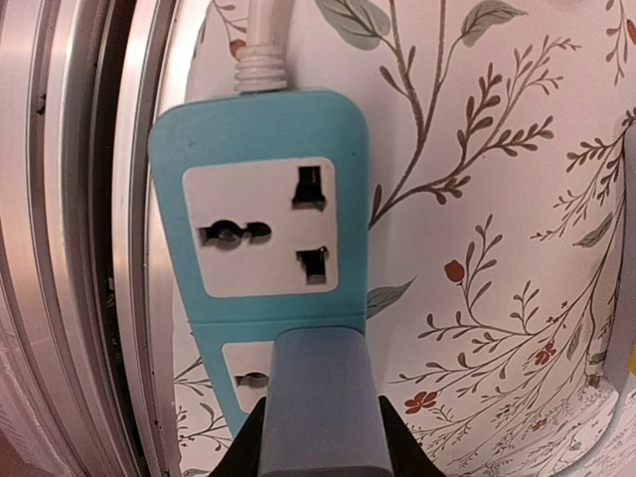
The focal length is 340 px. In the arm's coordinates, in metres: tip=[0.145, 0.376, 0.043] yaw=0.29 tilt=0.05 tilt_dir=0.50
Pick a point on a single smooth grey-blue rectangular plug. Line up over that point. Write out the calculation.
Single smooth grey-blue rectangular plug: pixel (319, 397)
Going straight down, the gripper lands at: (317, 332)
Offset right in the image ≈ -0.002 m
Offset up in the image ≈ 0.025 m (measured parallel to the ground, though from here the point appears below the landing spot)
Image right, in the arm's axes = (cos(yaw), sin(yaw)) = (cos(0.29), sin(0.29)) = (0.958, 0.286)
Image up, in the arm's axes = (-sin(yaw), cos(yaw)) = (-0.286, 0.958)
Move = offset right * image right + offset up * image up = -0.002 * (0.958, 0.286) + 0.025 * (-0.286, 0.958) = (-0.009, 0.023) m
Target = tip + move = (0.145, 0.376) + (-0.009, 0.023) = (0.136, 0.399) m
Distance to move = sqrt((-0.009)^2 + 0.023^2) = 0.025 m
Lined up before the move (within 0.02 m)? 0.025 >= 0.02, so no
